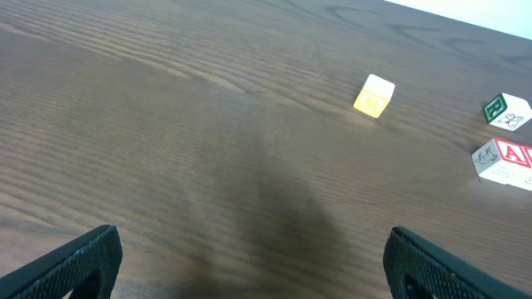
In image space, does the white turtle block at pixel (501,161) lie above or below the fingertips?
Above.
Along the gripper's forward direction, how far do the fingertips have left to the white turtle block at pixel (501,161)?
17 cm.
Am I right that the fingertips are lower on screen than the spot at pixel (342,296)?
No.
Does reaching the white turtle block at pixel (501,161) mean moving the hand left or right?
Right.
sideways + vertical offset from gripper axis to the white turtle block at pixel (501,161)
Right by 24 cm, down by 7 cm.
